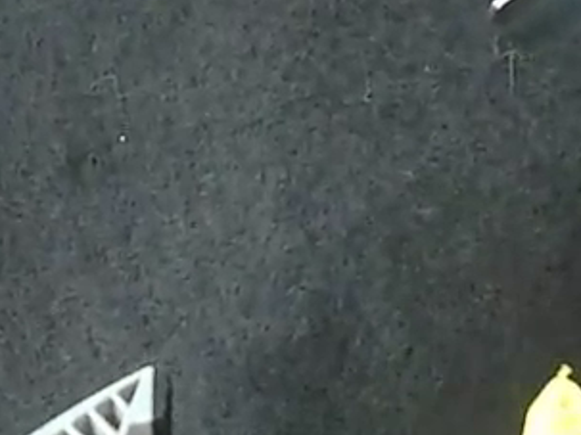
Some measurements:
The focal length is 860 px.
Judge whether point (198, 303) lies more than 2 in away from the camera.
Yes
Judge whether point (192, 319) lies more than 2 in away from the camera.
Yes
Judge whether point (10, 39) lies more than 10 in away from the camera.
No
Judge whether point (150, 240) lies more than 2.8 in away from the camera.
Yes
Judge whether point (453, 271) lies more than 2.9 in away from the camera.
Yes
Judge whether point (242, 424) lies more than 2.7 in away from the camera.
Yes
